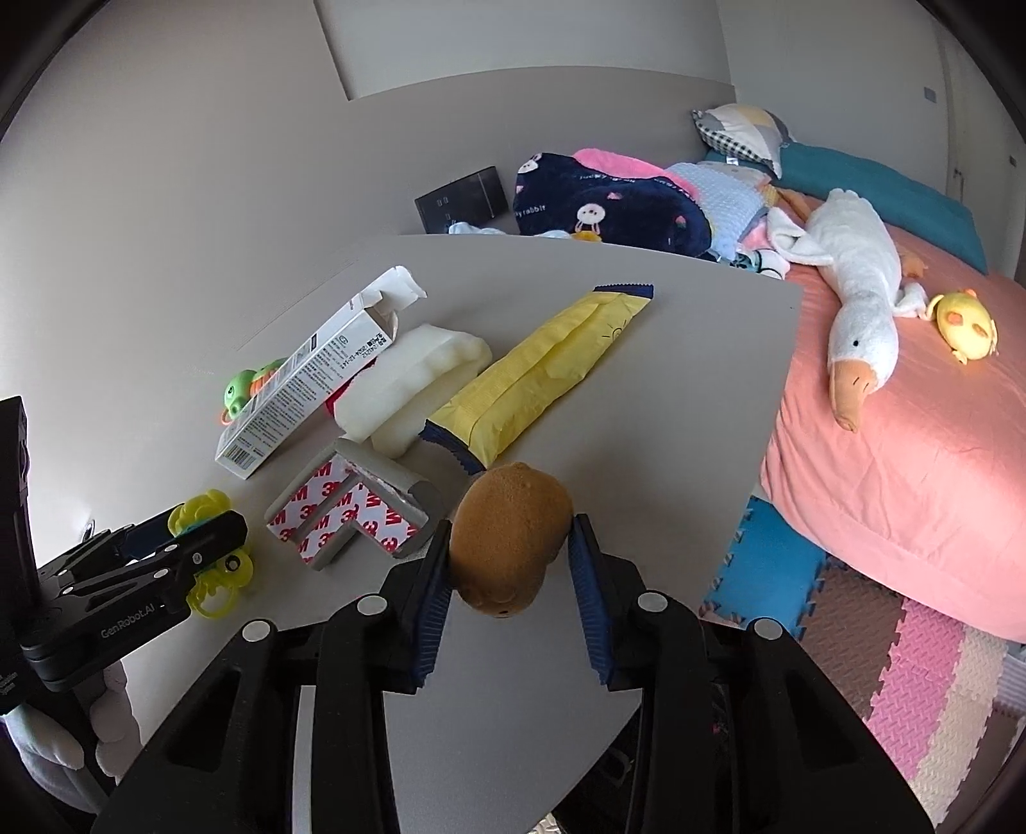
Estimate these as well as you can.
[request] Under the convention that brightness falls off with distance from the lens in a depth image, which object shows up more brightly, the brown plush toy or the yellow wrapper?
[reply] The brown plush toy.
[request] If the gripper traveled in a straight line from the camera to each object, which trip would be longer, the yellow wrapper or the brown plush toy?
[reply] The yellow wrapper.
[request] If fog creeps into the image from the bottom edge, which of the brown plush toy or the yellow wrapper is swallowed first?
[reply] The brown plush toy.
